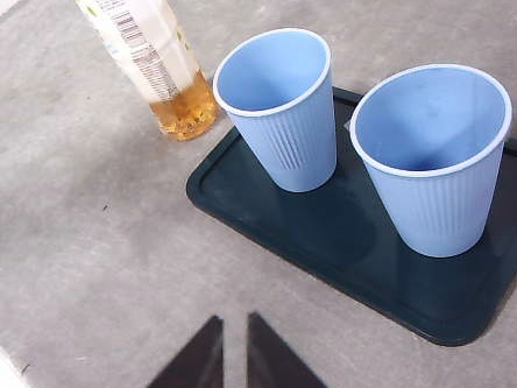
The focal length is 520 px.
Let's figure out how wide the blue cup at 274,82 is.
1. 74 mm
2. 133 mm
1. 74 mm
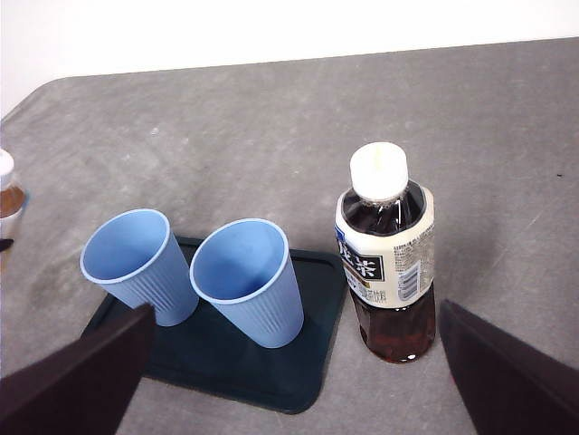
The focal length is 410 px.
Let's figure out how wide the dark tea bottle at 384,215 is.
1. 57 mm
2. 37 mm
1. 57 mm
